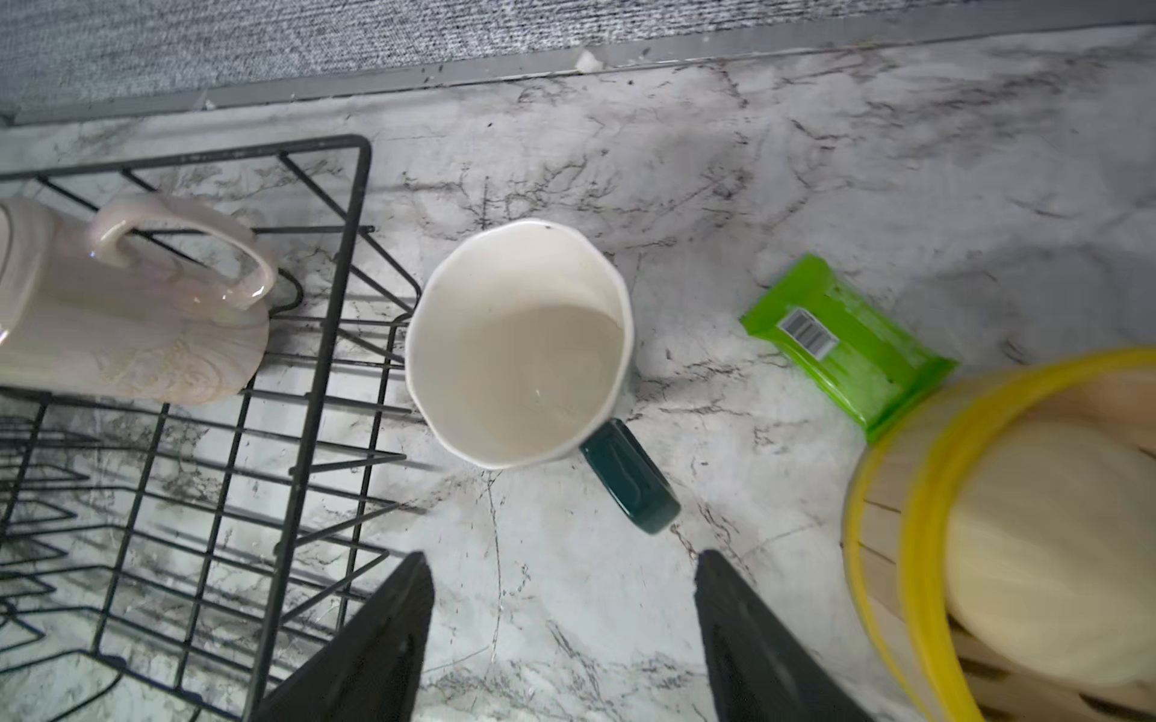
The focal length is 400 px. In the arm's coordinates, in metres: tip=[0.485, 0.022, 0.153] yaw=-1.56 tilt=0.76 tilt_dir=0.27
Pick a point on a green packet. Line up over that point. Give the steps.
Green packet: at (864, 359)
Where the gripper would land: (623, 516)
Error right in the image ≈ 0.119 m
Error up in the image ≈ 0.073 m
Image right, in the arm's axes = (cos(yaw), sin(yaw)) = (cos(-1.56), sin(-1.56)) = (0.011, -1.000)
Image up, in the arm's axes = (-sin(yaw), cos(yaw)) = (1.000, 0.011)
Move = error right * image right + error up * image up = 0.119 * (0.011, -1.000) + 0.073 * (1.000, 0.011) = (0.074, -0.118) m
New position = tip + move = (0.485, 0.022) + (0.074, -0.118) = (0.559, -0.096) m
Distance to move = sqrt(0.074^2 + (-0.118)^2) = 0.139 m
Already lined up (within 0.02 m)? 0.139 >= 0.02, so no
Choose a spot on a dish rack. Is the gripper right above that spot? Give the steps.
Dish rack: at (166, 618)
Where the gripper would land: (623, 516)
Error right in the image ≈ -0.328 m
Error up in the image ≈ -0.076 m
Image right, in the arm's axes = (cos(yaw), sin(yaw)) = (cos(-1.56), sin(-1.56)) = (0.011, -1.000)
Image up, in the arm's axes = (-sin(yaw), cos(yaw)) = (1.000, 0.011)
Move = error right * image right + error up * image up = -0.328 * (0.011, -1.000) + (-0.076) * (1.000, 0.011) = (-0.080, 0.327) m
New position = tip + move = (0.485, 0.022) + (-0.080, 0.327) = (0.405, 0.349) m
Distance to move = sqrt((-0.080)^2 + 0.327^2) = 0.337 m
Lined up (within 0.02 m)? 0.337 >= 0.02, so no
